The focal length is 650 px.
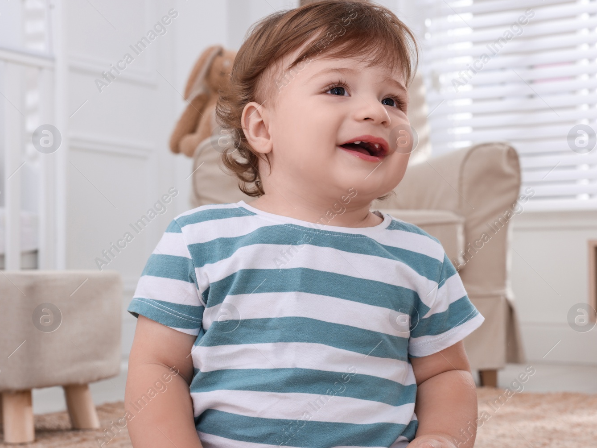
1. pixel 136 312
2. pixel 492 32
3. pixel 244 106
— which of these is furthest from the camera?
pixel 492 32

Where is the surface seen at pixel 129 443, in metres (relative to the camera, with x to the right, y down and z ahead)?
(-0.29, 0.38, 1.12)

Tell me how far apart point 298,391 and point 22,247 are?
1.59 m

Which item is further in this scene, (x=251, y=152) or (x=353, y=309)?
(x=251, y=152)

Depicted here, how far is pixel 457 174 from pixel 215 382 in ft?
4.21

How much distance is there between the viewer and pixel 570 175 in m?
2.45

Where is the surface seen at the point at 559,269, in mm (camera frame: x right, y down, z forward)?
(980, 170, 2414)

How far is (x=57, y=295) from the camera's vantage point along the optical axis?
1.20 metres

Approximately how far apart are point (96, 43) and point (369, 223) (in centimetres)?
208

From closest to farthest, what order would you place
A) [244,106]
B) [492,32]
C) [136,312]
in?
[136,312], [244,106], [492,32]

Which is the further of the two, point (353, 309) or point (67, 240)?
point (67, 240)

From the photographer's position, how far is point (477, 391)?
1.63m

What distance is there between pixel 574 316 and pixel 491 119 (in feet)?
2.74

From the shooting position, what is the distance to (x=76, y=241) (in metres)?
2.28

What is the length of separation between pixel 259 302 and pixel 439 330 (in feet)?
0.60

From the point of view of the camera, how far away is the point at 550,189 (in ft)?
8.13

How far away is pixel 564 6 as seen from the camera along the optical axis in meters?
2.48

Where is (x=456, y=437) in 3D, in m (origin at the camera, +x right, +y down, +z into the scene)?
(0.14, 0.19, 0.59)

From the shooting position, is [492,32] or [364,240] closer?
[364,240]

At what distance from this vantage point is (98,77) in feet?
8.07

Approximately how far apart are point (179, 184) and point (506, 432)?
189cm

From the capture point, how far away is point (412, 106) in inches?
87.4

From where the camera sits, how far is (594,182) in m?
2.43
